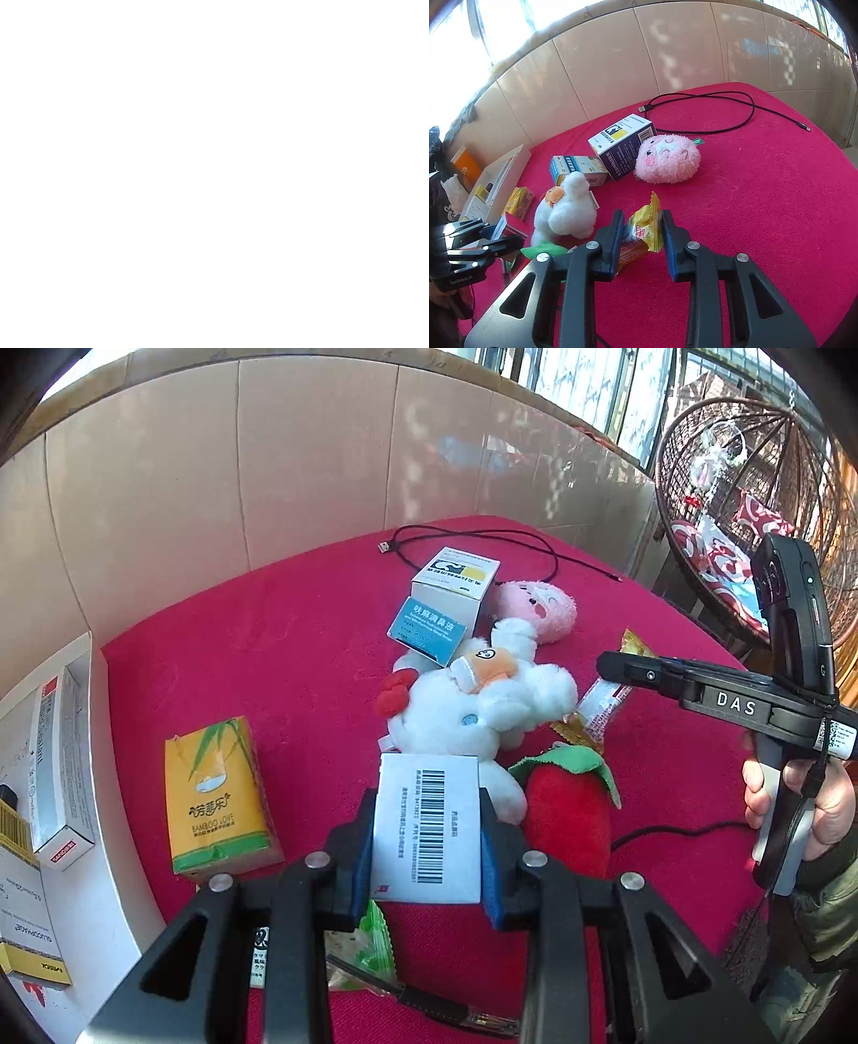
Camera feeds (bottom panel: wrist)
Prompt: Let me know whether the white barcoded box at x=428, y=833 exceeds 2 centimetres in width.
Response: yes

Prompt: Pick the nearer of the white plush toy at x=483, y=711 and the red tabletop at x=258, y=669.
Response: the white plush toy

